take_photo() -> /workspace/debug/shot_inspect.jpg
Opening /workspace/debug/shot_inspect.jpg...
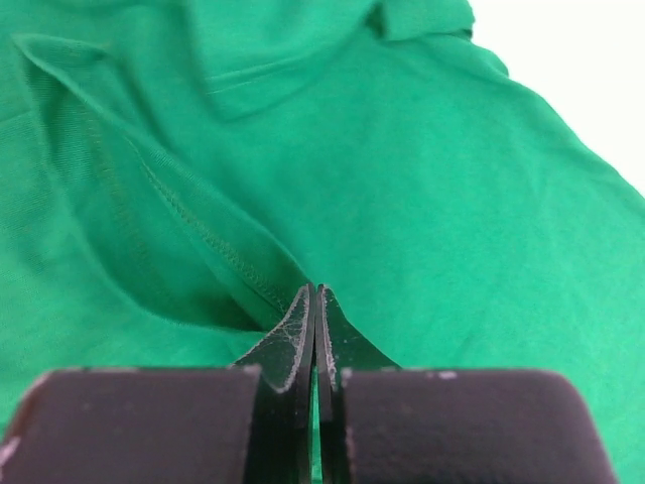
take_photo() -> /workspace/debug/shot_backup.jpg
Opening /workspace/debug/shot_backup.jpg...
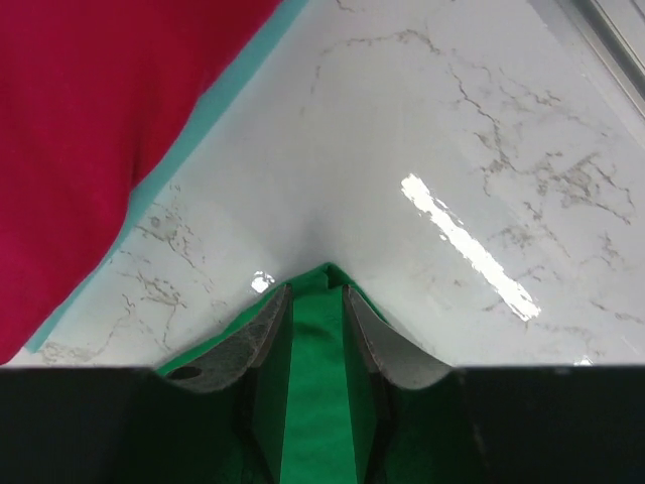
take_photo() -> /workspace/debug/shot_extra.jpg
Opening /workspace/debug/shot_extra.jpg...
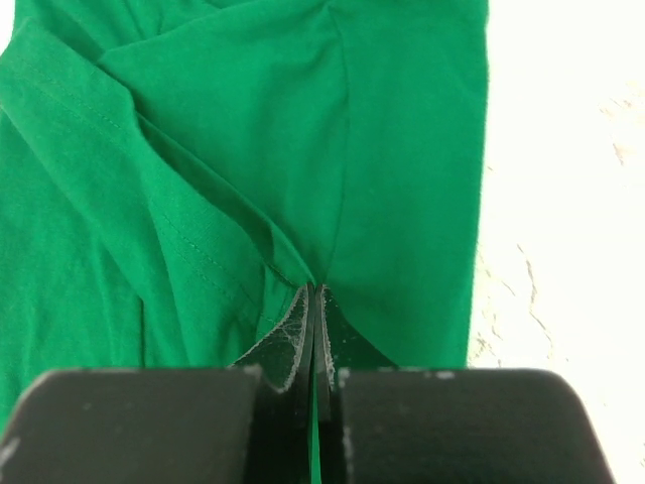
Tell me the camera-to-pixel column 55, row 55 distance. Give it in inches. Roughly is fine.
~7 in.
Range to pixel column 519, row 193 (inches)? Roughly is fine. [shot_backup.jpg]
~6 in.
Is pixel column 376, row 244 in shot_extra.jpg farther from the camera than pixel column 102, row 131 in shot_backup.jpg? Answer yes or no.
Yes.
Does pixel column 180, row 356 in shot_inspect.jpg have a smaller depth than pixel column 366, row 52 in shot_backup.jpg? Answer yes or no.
No.
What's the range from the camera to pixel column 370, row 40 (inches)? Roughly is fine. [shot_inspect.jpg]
~7 in.
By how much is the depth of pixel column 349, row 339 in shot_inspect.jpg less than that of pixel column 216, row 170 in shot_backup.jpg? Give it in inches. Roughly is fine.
2 in.
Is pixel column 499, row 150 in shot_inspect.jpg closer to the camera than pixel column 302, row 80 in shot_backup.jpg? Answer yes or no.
No.
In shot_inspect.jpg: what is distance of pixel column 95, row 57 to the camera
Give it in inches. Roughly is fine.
~6 in.
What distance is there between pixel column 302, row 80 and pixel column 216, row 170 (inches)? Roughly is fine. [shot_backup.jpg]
~2 in.
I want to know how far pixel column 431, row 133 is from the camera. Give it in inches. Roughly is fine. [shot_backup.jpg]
~6 in.
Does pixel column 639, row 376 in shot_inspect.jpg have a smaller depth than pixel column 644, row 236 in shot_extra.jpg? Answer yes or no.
No.
